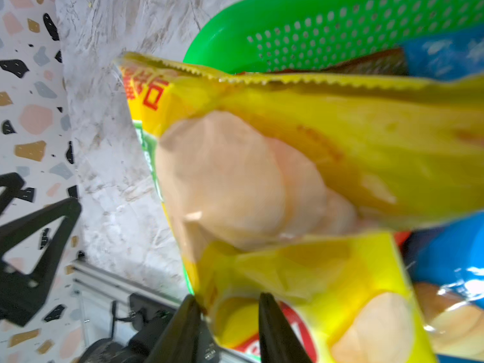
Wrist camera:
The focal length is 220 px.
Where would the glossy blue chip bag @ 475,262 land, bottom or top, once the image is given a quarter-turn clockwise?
bottom

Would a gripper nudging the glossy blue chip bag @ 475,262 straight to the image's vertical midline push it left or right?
left

